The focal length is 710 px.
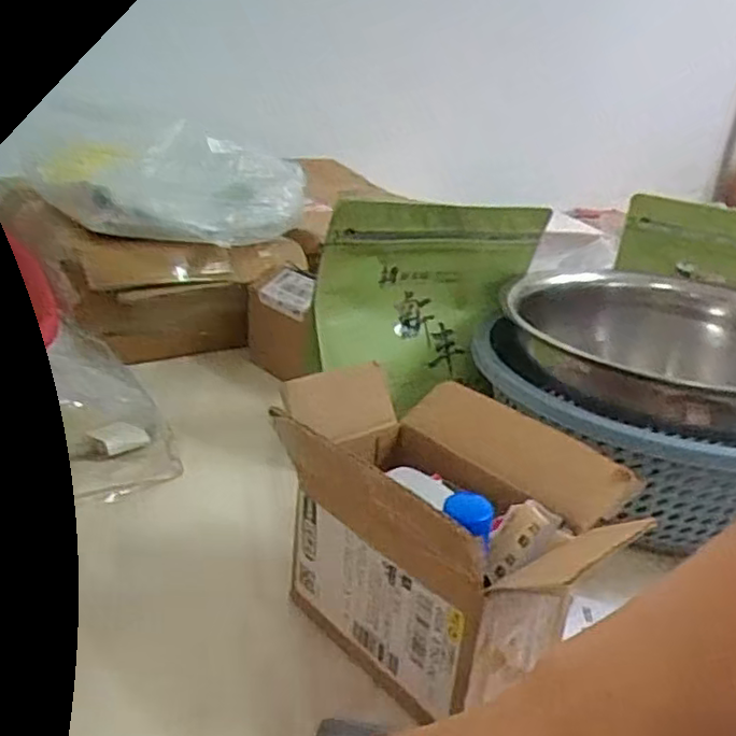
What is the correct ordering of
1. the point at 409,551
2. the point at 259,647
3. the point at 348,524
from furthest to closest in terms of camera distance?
the point at 259,647, the point at 348,524, the point at 409,551

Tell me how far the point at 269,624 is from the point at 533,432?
204 mm

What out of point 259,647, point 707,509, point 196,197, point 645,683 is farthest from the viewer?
point 196,197

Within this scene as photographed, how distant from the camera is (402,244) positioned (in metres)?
0.581

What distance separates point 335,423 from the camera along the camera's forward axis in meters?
0.442

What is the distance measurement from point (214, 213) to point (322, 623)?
0.435 m

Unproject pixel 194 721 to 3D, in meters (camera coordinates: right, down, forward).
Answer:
(-0.092, 0.187, 0.375)

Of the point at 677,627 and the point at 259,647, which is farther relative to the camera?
the point at 259,647

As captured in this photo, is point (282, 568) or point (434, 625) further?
point (282, 568)

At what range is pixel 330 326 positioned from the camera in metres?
0.581

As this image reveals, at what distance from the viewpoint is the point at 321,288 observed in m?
0.564

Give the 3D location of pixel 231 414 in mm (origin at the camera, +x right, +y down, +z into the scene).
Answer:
(-129, 44, 670)

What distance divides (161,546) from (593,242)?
59.5 cm

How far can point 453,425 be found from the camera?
1.482 ft

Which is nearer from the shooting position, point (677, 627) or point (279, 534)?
point (677, 627)

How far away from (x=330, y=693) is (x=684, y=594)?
228 mm

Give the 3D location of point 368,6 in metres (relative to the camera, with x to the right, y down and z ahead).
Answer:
(0.000, -0.328, 0.642)

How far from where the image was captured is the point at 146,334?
729 mm

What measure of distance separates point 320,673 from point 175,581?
0.125 meters

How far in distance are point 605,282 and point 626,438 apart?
27.6cm

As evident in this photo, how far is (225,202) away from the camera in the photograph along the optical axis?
0.709 metres

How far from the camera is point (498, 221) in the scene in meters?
0.613

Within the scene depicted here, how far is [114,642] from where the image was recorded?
42.2 cm
